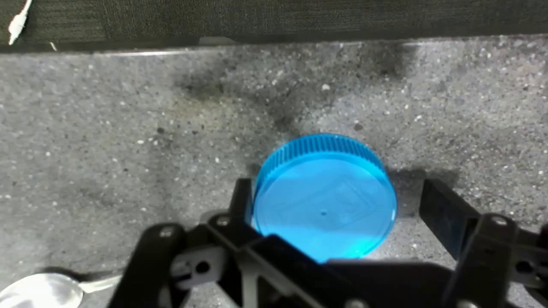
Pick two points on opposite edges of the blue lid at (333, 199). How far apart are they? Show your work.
Physical span: about 7.0 cm
Endpoints: (262, 164), (392, 228)
Apparent span = sqrt((392 - 262)^2 + (228 - 164)^2) = 145 px
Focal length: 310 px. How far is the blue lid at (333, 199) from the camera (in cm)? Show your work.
Distance = focal length * physical span / apparent span = 310 * 7.0 / 145 = 15.0 cm
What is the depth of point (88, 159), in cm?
16.7
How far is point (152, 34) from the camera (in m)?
1.058
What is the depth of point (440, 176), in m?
0.167
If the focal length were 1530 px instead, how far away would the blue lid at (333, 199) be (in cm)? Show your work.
Distance = focal length * physical span / apparent span = 1530 * 7.0 / 145 = 73.9 cm
